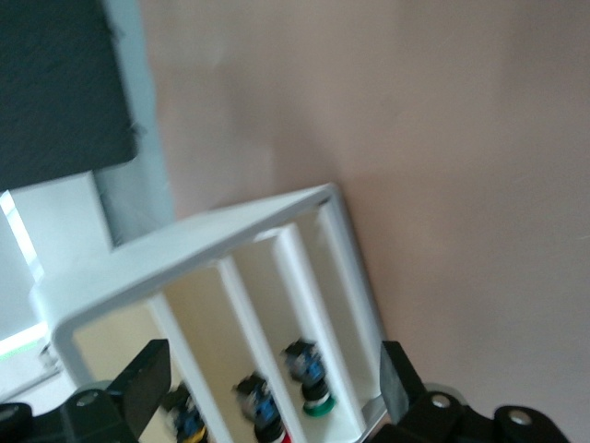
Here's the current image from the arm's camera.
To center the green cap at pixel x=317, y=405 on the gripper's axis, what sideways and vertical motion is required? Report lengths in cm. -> Right 3.2 centimetres and down 15.4 centimetres.
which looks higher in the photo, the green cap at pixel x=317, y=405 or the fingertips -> The fingertips.
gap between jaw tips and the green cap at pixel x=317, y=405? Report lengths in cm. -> 26.4 centimetres.
